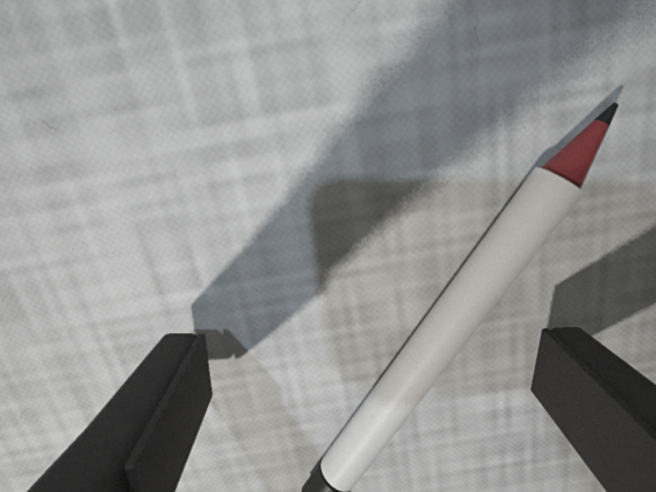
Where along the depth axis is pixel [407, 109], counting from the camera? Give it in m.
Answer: Approximately 0.077 m.
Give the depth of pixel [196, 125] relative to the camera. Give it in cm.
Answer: It's 7.6 cm away.
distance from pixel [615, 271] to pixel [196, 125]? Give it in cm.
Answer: I'd say 9.7 cm.
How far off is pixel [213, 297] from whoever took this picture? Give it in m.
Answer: Roughly 0.088 m.
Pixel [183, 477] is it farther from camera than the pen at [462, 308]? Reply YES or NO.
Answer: YES
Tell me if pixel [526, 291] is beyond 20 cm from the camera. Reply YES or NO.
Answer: NO
